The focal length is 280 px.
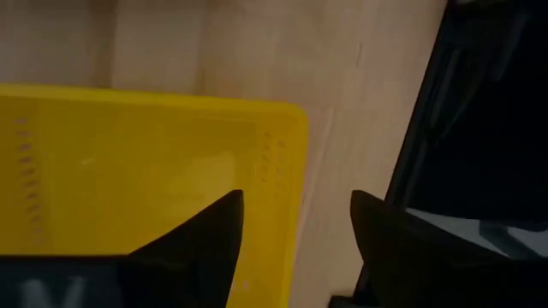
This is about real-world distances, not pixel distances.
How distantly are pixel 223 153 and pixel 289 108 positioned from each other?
0.068 meters

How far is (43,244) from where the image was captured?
0.180 meters

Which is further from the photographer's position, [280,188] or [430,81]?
[430,81]

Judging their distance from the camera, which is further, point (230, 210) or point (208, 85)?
point (208, 85)

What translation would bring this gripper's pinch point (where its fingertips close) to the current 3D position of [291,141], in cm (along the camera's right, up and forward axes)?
(-0.2, 2.7, 4.4)

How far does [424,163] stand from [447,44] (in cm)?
8.9

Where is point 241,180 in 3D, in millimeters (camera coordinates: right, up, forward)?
(-25, -17, 197)

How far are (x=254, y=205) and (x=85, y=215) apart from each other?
11.3 centimetres

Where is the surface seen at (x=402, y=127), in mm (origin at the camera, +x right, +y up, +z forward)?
(96, 22, 209)

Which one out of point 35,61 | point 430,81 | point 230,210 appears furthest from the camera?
point 430,81

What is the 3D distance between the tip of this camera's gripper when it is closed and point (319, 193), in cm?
10.6

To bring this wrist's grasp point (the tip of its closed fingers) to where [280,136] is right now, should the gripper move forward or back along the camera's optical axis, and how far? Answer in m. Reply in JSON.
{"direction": "forward", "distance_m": 0.057}

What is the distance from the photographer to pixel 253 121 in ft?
0.615

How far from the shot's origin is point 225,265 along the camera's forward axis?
3.17 inches

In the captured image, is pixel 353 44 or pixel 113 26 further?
pixel 353 44

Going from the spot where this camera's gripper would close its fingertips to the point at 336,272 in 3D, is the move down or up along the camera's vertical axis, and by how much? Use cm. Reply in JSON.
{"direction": "down", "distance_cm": 8.0}

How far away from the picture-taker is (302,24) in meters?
0.178

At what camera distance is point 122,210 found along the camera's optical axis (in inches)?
7.34

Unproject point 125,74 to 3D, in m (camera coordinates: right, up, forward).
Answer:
(-0.092, 0.050, 0.167)

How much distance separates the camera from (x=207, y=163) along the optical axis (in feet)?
0.621

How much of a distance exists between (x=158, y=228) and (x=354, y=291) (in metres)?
0.172

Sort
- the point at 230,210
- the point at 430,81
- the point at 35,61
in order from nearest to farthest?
1. the point at 230,210
2. the point at 35,61
3. the point at 430,81

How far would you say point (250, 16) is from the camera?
6.75 inches

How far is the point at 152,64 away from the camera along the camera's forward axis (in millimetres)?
169

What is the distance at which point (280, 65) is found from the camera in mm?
182

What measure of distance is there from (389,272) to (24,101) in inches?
8.15

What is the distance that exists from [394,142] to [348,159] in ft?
0.125
